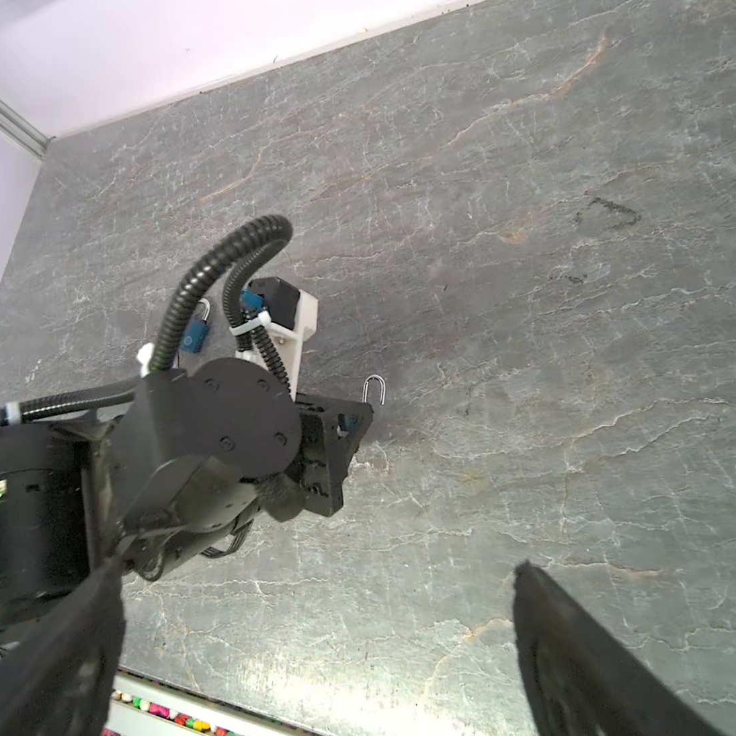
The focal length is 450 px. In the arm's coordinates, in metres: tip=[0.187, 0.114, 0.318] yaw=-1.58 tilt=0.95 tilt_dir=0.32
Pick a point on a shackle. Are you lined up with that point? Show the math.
Shackle: at (374, 388)
Going straight down, the gripper lands at: (473, 557)
Error right in the picture ≈ -0.071 m
Error up in the picture ≈ 0.136 m
Picture right, in the arm's axes = (cos(yaw), sin(yaw)) = (cos(-1.58), sin(-1.58)) = (-0.009, -1.000)
Picture up, in the arm's axes = (-sin(yaw), cos(yaw)) = (1.000, -0.009)
Move = error right × picture right + error up × picture up = -0.071 × (-0.009, -1.000) + 0.136 × (1.000, -0.009) = (0.137, 0.070) m
Target = tip + move = (0.187, 0.114) + (0.137, 0.070) = (0.324, 0.184) m
Length of the move = √(0.137² + 0.070²) = 0.154 m
Lined up (within 0.02 m)? 0.154 ≥ 0.02, so no
